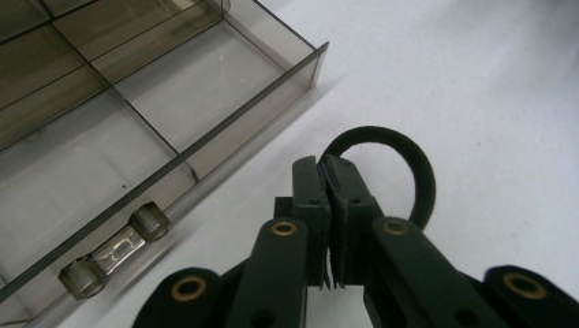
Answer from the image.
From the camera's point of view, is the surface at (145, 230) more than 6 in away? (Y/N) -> N
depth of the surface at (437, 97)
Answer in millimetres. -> 163 mm
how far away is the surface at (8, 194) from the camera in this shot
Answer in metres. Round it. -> 0.12 m
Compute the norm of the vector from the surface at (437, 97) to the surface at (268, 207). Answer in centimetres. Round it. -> 11 cm
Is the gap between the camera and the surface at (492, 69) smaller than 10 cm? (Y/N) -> N
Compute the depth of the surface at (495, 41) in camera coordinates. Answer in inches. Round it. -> 7 in
